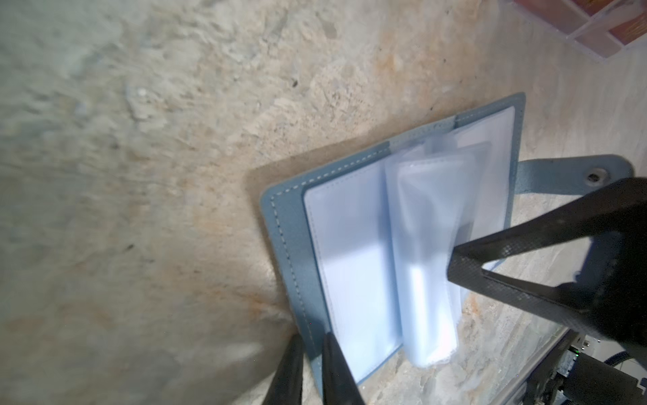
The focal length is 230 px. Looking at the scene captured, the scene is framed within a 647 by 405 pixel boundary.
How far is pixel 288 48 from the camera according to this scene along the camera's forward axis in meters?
0.072

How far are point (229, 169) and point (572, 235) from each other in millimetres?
129

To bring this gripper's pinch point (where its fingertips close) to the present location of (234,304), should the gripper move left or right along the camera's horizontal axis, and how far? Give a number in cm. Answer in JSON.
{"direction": "left", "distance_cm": 2.7}

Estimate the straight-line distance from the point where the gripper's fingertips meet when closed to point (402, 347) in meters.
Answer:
0.075

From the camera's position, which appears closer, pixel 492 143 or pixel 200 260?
pixel 200 260

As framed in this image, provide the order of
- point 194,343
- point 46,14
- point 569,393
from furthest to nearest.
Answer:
point 569,393, point 194,343, point 46,14

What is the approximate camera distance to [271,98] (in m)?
0.073

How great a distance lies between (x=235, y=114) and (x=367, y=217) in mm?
61

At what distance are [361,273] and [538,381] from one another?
0.367m

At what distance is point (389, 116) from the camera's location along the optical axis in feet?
0.321

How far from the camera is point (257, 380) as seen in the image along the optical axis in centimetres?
9.1

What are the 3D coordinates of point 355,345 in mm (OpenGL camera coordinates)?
(21, -58, -108)

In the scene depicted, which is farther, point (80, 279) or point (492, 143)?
point (492, 143)

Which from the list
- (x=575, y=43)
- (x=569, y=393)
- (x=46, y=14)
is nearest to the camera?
(x=46, y=14)

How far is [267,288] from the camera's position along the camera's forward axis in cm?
8.5

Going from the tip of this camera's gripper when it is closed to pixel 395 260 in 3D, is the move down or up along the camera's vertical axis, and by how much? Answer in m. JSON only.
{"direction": "up", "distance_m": 0.031}

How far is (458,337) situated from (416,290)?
0.106m

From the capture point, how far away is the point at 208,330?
77 millimetres

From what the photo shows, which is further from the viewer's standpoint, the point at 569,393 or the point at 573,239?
the point at 569,393

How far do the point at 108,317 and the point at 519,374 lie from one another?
40.9 centimetres

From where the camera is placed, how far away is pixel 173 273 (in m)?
0.069

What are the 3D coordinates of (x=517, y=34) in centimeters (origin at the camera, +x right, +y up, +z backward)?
(12.0, 9.9, -13.2)

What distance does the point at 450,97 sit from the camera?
11.5 centimetres

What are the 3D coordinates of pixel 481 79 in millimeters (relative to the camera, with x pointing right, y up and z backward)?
(94, 70, -124)

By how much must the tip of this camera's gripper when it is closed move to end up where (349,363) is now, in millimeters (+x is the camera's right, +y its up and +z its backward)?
(19, -16, -15)

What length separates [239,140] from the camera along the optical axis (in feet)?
0.232

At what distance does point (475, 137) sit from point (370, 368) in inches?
5.13
